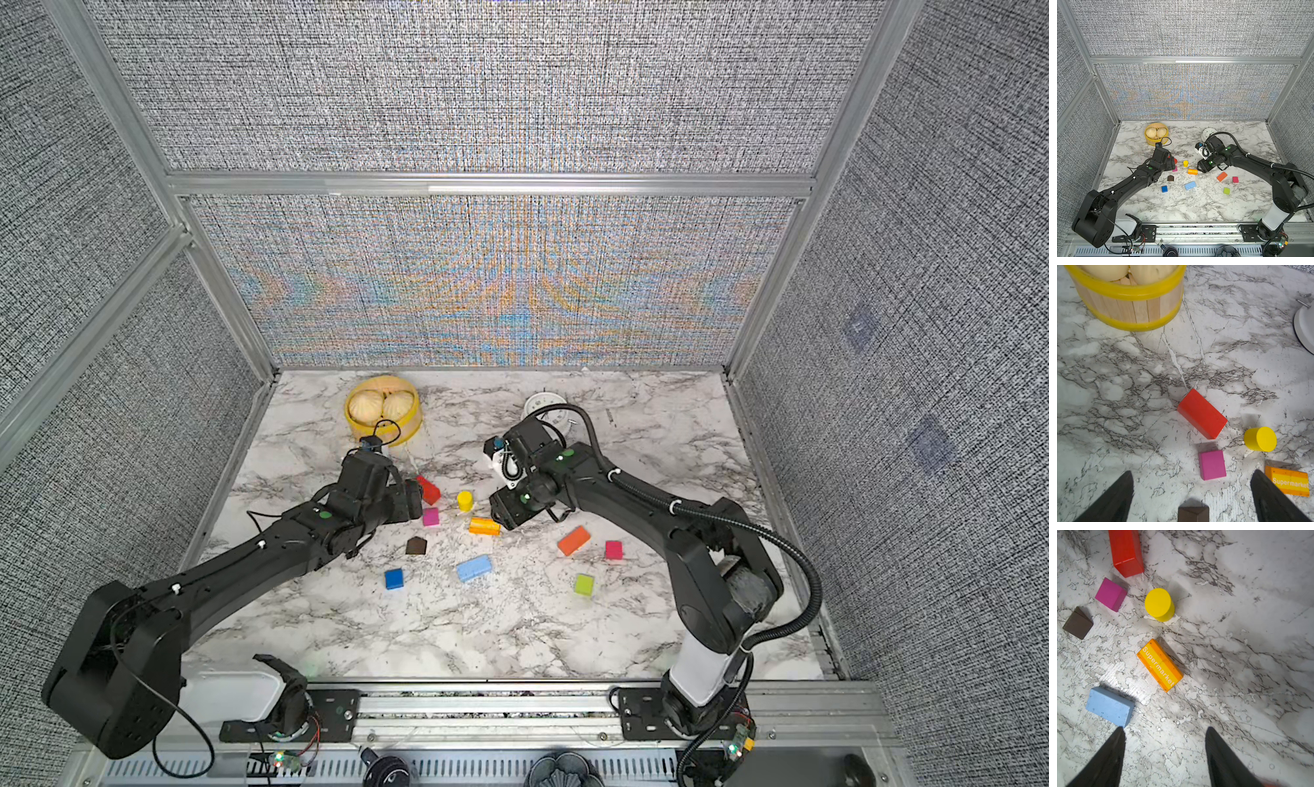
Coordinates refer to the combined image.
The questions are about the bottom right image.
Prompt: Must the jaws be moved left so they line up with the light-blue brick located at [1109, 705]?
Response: Yes

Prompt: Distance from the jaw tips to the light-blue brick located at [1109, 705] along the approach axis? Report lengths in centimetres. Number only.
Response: 7.8

